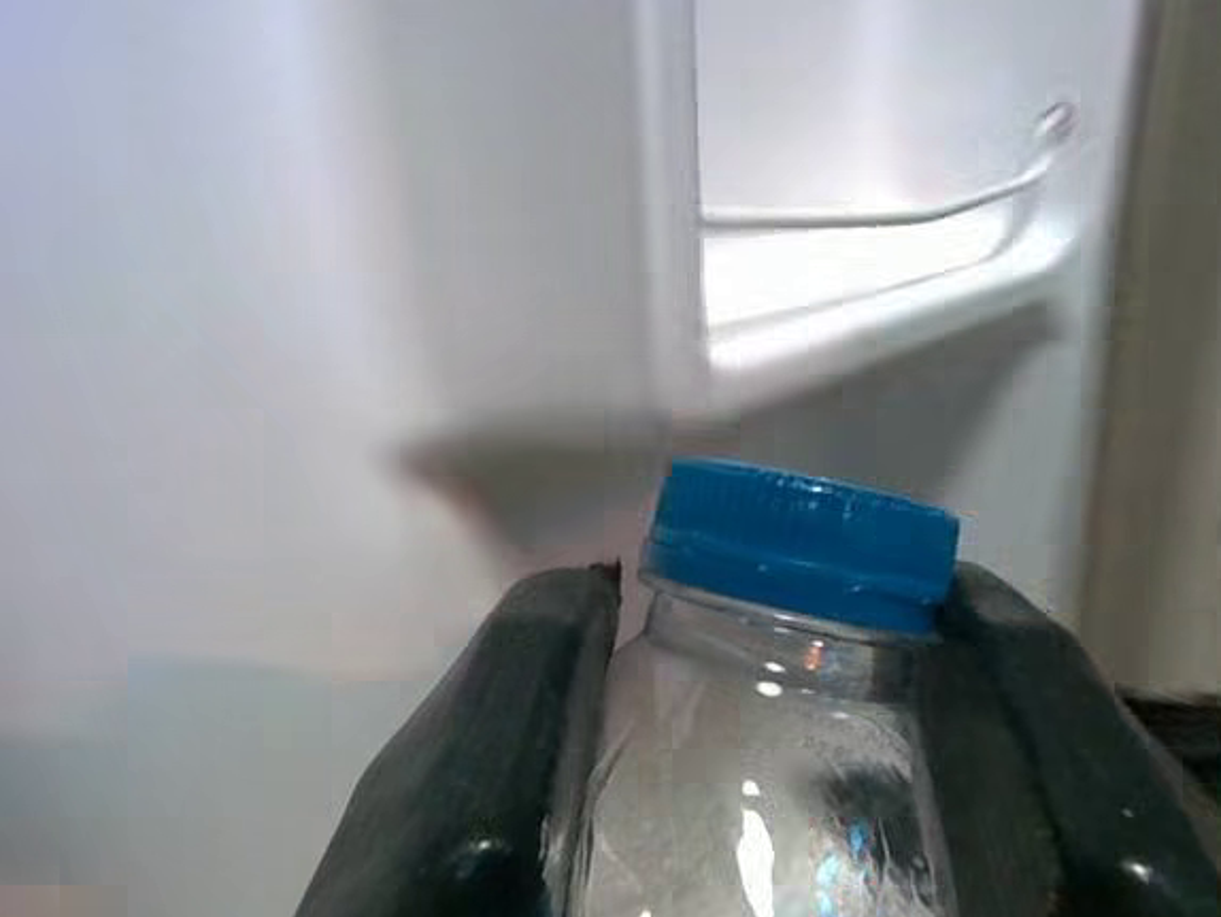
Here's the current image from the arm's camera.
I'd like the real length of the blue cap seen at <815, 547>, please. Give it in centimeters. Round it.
3cm
